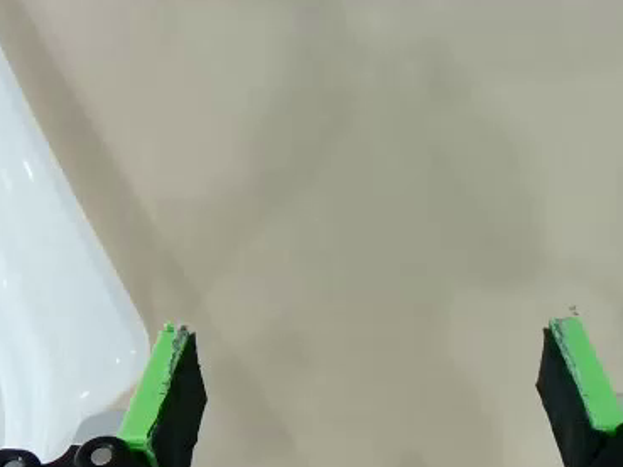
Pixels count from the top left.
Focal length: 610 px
Estimate the camera's range to the surface at (598, 299). No need to be exact.

about 9 inches

For this image, is the surface at (333, 93) less than 4.2 inches away from the camera? (Y/N)

N

Quick check: how far is the surface at (333, 93) from the surface at (406, 211)? No need to be exact.

about 2 inches

What distance is the surface at (529, 422) from the camera at? No need to be exact.

about 9 inches

Any idea how far the surface at (522, 31) is from the surface at (392, 140)? No need to be exact.

about 3 inches

